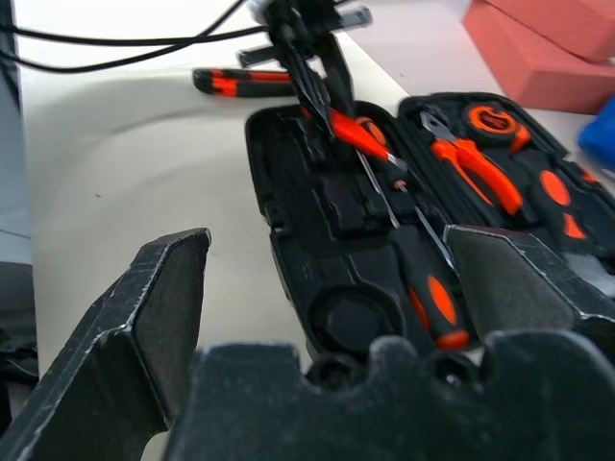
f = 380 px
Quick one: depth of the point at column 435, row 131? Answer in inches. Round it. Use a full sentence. The estimated depth of the point at column 435, row 131 from the camera is 13 inches.
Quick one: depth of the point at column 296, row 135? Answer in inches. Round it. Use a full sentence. The estimated depth of the point at column 296, row 135 from the camera is 13 inches.
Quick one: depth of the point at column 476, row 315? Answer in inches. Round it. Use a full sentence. The estimated depth of the point at column 476, row 315 from the camera is 4 inches.
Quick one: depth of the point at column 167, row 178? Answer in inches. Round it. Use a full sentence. The estimated depth of the point at column 167, row 178 from the camera is 12 inches.
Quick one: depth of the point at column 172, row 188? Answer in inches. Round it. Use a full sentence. The estimated depth of the point at column 172, row 188 from the camera is 11 inches.
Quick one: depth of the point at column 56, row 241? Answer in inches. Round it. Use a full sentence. The estimated depth of the point at column 56, row 241 from the camera is 10 inches.
